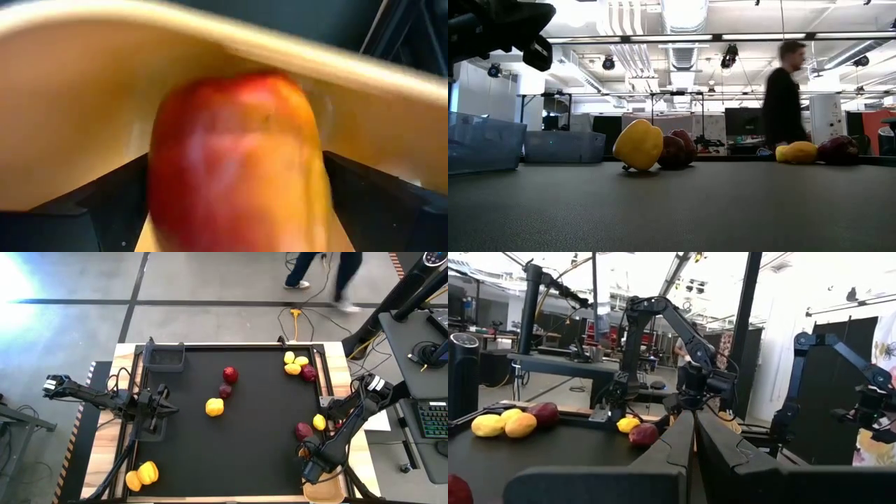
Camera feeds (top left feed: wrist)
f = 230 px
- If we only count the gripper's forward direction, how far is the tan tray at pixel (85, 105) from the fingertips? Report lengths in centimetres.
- That'd be 1.7 centimetres.
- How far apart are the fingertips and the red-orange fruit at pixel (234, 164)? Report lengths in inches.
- Estimated at 1.6 inches.
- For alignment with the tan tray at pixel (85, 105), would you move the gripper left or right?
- Left.
